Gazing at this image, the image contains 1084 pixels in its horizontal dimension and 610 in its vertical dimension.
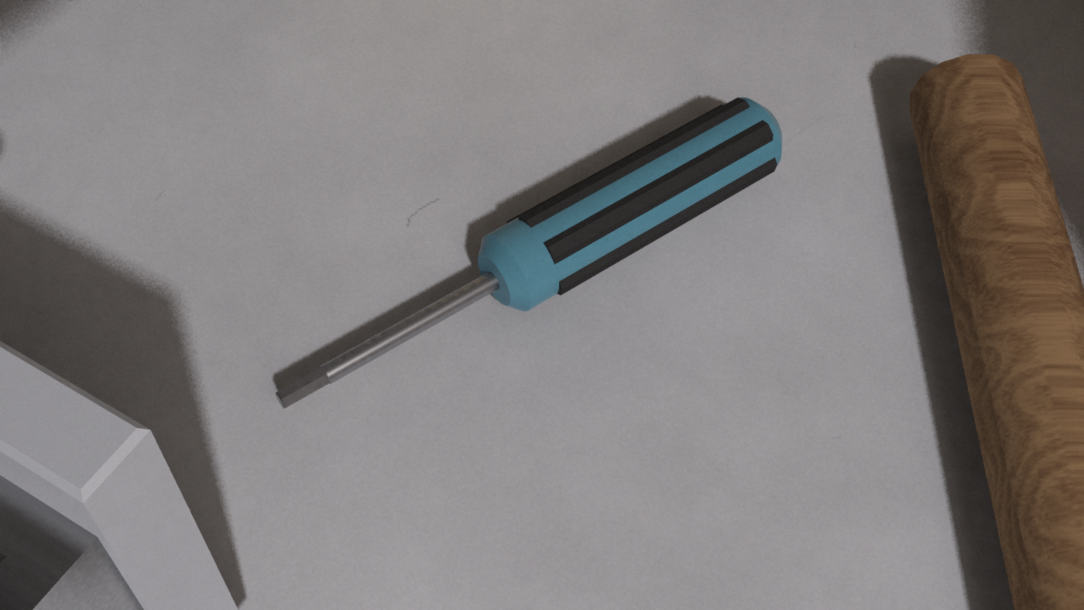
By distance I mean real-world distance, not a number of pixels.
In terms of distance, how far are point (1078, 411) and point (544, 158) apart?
5.04 inches

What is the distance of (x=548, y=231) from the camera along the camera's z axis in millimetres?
254

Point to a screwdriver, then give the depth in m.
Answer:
(594,224), 0.256 m

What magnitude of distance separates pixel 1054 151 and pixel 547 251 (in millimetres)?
127

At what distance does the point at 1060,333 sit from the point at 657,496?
0.262 ft

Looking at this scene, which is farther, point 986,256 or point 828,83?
point 828,83

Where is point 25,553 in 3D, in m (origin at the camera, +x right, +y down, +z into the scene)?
(-0.066, 0.032, 0.160)

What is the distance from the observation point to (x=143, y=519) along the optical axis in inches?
6.54

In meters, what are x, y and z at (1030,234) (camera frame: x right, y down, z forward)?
(0.095, -0.014, 0.245)

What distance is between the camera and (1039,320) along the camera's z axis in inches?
9.17

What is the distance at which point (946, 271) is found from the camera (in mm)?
257

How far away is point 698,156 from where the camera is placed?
0.27 meters

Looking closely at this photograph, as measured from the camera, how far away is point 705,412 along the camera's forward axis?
9.87 inches

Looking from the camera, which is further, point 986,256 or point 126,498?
point 986,256

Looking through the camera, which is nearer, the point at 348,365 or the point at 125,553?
the point at 125,553

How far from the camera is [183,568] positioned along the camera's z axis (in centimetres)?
18.2

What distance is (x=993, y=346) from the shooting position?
0.23 m

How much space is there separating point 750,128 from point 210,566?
14.8 cm
